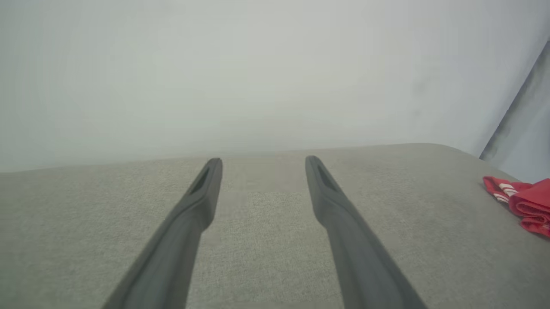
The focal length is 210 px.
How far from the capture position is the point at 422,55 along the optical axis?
0.620 meters

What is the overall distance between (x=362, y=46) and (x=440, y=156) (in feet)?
1.110

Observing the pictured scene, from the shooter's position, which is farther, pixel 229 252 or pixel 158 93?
pixel 158 93

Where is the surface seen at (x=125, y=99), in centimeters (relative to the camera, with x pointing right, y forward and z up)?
(-34.6, 48.1, 11.0)

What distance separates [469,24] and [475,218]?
0.649m

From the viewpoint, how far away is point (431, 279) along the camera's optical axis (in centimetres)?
20.7

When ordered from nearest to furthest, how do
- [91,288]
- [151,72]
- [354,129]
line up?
[91,288]
[151,72]
[354,129]

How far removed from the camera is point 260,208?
28.0cm

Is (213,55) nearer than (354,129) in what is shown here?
Yes

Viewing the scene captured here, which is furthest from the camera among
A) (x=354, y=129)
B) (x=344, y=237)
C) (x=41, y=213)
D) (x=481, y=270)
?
(x=354, y=129)

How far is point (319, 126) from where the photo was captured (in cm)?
64.5

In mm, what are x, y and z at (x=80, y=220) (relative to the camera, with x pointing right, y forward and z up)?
(-235, 246, -90)

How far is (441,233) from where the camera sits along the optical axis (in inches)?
10.20

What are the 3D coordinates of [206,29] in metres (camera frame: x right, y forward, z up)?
(-0.149, 0.457, 0.257)

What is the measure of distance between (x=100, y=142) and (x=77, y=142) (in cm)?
5.2

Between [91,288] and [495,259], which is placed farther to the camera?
[495,259]

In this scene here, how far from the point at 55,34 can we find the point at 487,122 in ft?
4.618

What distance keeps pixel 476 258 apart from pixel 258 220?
0.261 meters

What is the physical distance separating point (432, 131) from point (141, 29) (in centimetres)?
95.9

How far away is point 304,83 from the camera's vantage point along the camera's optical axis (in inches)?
22.38

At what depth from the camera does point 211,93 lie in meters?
0.521

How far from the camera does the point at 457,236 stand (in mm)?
257

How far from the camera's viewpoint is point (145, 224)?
24.5 cm
